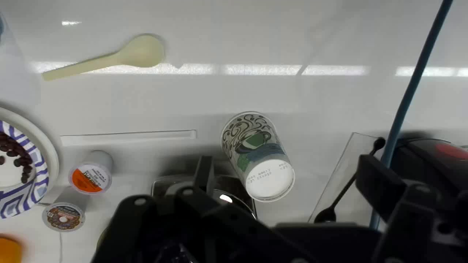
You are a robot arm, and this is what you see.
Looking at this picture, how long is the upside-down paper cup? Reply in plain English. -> The estimated length of the upside-down paper cup is 13.1cm.
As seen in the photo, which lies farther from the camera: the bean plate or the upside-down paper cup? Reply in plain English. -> Between the upside-down paper cup and the bean plate, the one that lies farther from the camera is the bean plate.
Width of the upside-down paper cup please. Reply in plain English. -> A grasp on the upside-down paper cup requires a jaw opening of about 6.7cm.
